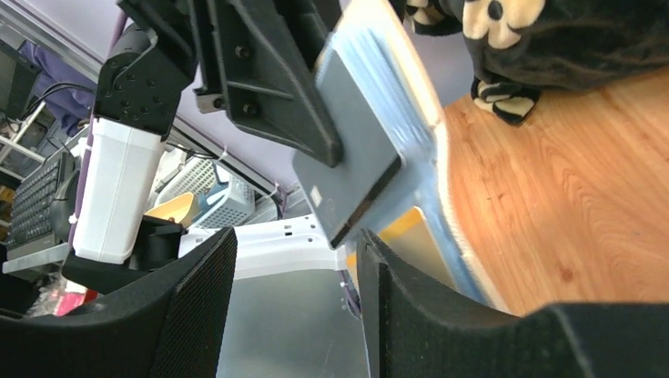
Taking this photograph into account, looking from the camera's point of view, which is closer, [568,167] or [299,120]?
[299,120]

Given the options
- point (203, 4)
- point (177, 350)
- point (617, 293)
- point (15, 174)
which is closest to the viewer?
point (177, 350)

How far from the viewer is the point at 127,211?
1.179 feet

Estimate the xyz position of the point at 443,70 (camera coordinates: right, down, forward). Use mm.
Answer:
(178, -195, 652)

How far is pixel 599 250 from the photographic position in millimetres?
421

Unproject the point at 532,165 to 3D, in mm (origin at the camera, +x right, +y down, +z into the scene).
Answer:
(255, -30, 520)

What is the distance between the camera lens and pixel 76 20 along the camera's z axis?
56.1 cm

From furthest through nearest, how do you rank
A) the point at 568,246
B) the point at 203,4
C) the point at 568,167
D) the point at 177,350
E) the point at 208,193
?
1. the point at 208,193
2. the point at 568,167
3. the point at 568,246
4. the point at 203,4
5. the point at 177,350

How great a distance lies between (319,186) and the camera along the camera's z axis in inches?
7.36

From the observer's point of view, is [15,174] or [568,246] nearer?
[568,246]

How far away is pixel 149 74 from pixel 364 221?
0.209m

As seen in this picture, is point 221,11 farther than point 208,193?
No

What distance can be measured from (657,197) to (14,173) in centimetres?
469.7

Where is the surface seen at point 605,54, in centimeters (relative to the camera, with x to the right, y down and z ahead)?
(28.4, -14.2, 42.3)

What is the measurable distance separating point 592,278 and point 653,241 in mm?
64

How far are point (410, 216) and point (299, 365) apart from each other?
525mm

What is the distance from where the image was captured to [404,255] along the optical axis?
0.482 ft

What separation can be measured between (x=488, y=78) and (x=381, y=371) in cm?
52.6

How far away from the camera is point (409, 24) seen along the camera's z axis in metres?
0.558

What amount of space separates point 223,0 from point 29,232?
65.9 centimetres

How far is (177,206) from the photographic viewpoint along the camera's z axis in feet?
3.077

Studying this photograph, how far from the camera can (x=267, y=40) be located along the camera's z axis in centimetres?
16.4

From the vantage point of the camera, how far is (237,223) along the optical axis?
87.1 centimetres
